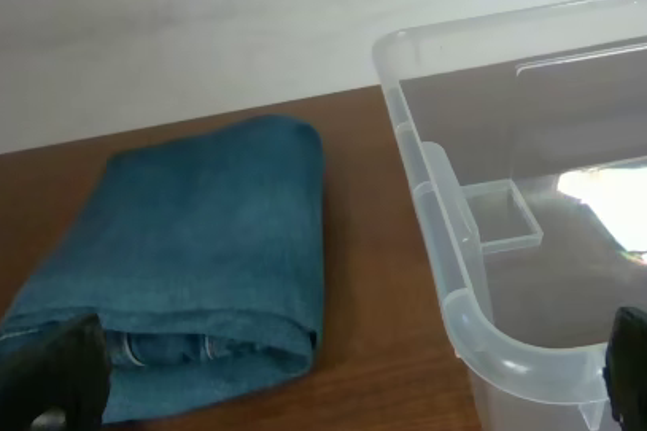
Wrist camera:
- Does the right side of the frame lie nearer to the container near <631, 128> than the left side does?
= yes
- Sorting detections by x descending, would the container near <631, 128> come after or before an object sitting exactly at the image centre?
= before
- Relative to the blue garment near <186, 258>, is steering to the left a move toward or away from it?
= toward
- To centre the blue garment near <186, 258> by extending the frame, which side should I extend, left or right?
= left
